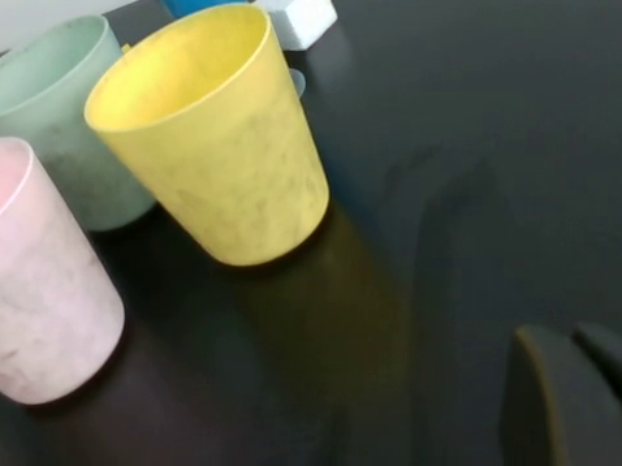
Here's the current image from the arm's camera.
<question>How far does the yellow cup at 216,147 extend at its longest? Reply in plain English.</question>
<answer>I'd say 107 mm.</answer>
<question>will need to grip the yellow cup at 216,147, how wide is it
Reply in plain English.</question>
<answer>I'd put it at 68 mm.</answer>
<question>In this picture, how far from the camera is the yellow cup at 216,147? Reply in plain English.</question>
<answer>Looks like 269 mm.</answer>
